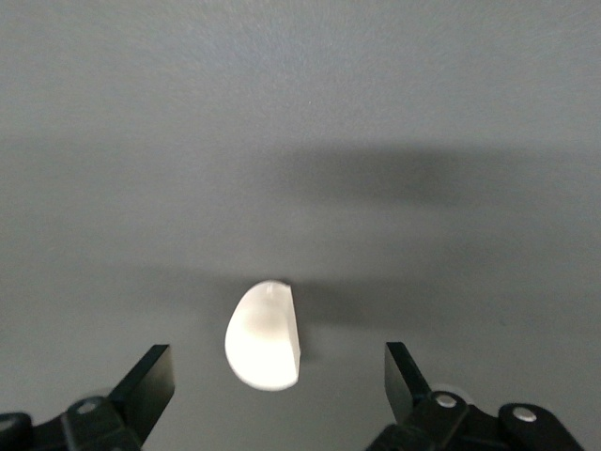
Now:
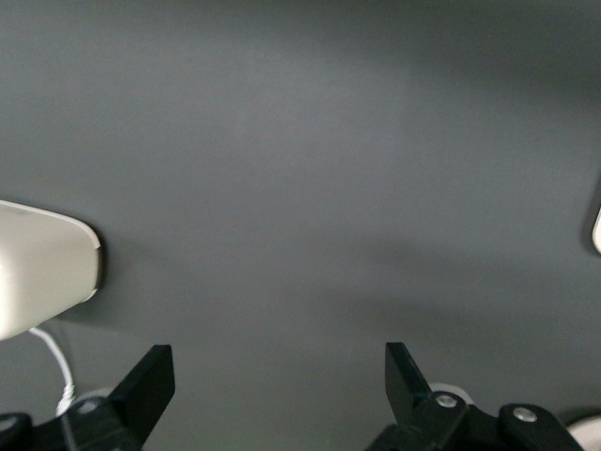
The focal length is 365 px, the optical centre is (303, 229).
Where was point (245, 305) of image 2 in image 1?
[180, 400]
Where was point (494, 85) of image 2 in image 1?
out of view
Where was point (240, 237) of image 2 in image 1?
[136, 282]
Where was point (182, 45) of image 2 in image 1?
out of view
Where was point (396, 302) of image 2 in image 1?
[474, 365]
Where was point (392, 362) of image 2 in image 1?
on the gripper
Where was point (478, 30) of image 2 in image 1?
out of view
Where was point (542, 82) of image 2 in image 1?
out of view
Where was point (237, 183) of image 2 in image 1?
[96, 172]
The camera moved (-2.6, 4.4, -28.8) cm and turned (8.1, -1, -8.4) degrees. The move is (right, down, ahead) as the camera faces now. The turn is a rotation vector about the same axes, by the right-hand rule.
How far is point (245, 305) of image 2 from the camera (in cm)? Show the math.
In image 1: (180, 400)
Lens distortion: small
With the camera's turn undone = (180, 400) rotated by (-8.1, 1, 8.4) degrees = (149, 445)
Parallax in y = 445 - 305 = 140 px
Pixels from centre = 445 - 229 = 216 px
Depth = (focal length * move down - pixels from centre * move ahead) / parallax = (365 * 4.4 - 216 * (-28.8)) / 140 = (1606 - (-6220.8)) / 140 = 7826.8 / 140 = 55.9 cm
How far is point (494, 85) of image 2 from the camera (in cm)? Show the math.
In image 1: out of view, so can't triangulate
Depth by eye ~ 45.1 cm
